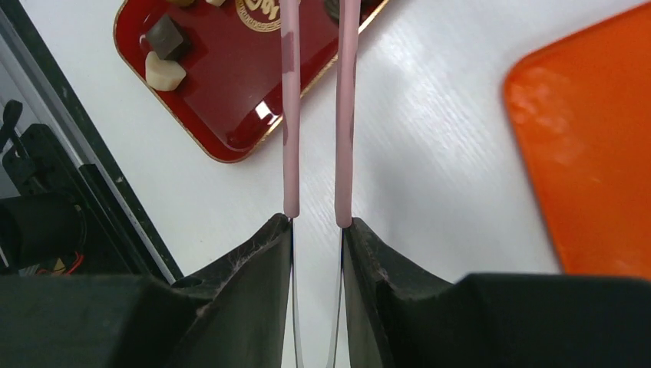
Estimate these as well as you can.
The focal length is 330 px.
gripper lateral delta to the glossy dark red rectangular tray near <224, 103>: 8.0 cm left.
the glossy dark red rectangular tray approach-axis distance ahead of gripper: 14.6 cm.
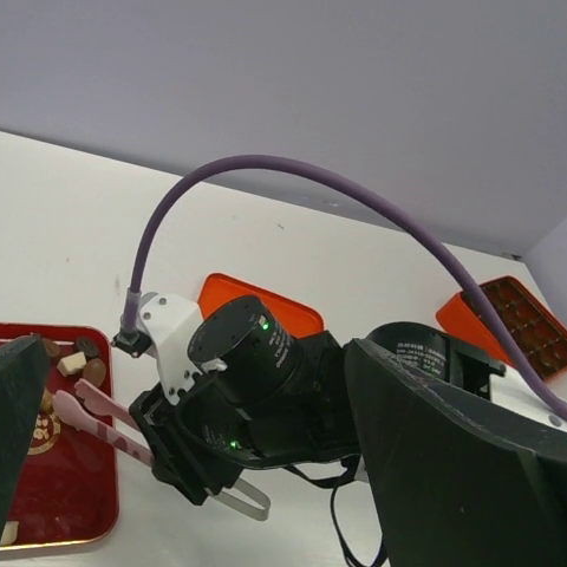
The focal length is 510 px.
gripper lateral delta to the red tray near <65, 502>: 14.0 cm left.
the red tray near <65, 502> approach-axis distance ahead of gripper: 6.8 cm.
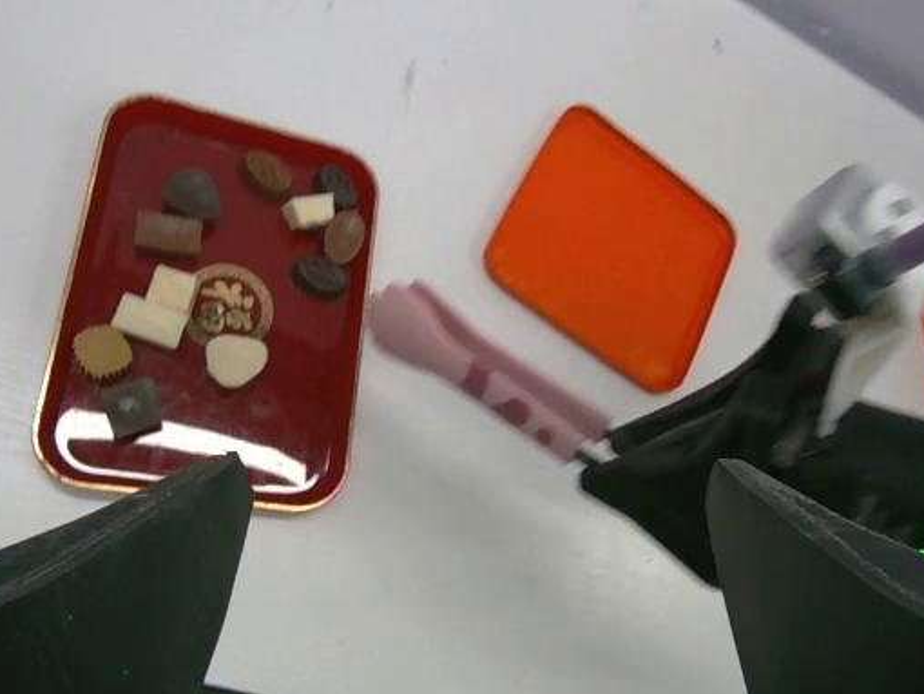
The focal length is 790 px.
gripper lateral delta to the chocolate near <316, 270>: 11.8 cm left.
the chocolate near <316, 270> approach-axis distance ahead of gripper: 28.4 cm.
